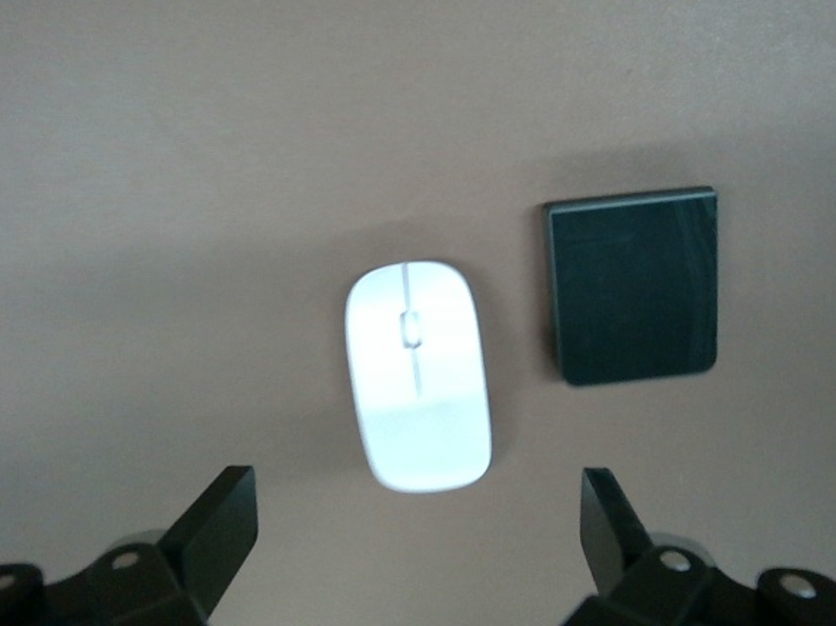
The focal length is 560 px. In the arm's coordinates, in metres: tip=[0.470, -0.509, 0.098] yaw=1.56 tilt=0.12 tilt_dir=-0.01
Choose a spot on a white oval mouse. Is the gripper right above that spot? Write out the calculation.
White oval mouse: pixel (418, 392)
Spot straight below the gripper: (429, 395)
Gap right in the image ≈ -0.005 m
Gap up in the image ≈ 0.002 m
Image right, in the arm's axes = (cos(yaw), sin(yaw)) = (cos(1.56), sin(1.56)) = (0.011, 1.000)
Image up, in the arm's axes = (-sin(yaw), cos(yaw)) = (-1.000, 0.011)
Move = gap right × image right + gap up × image up = -0.005 × (0.011, 1.000) + 0.002 × (-1.000, 0.011) = (-0.002, -0.005) m
Goal = tip + move = (0.470, -0.509) + (-0.002, -0.005) = (0.468, -0.514) m
Length of the move = √((-0.002)² + (-0.005)²) = 0.005 m
Lined up (within 0.02 m)? 0.005 < 0.02, so yes
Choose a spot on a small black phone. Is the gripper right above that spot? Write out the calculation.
Small black phone: pixel (635, 287)
Spot straight below the gripper: (429, 395)
Gap right in the image ≈ 0.090 m
Gap up in the image ≈ 0.044 m
Image right, in the arm's axes = (cos(yaw), sin(yaw)) = (cos(1.56), sin(1.56)) = (0.011, 1.000)
Image up, in the arm's axes = (-sin(yaw), cos(yaw)) = (-1.000, 0.011)
Move = gap right × image right + gap up × image up = 0.090 × (0.011, 1.000) + 0.044 × (-1.000, 0.011) = (-0.043, 0.090) m
Goal = tip + move = (0.470, -0.509) + (-0.043, 0.090) = (0.427, -0.419) m
Length of the move = √((-0.043)² + 0.090²) = 0.100 m
Lined up (within 0.02 m)? 0.100 ≥ 0.02, so no
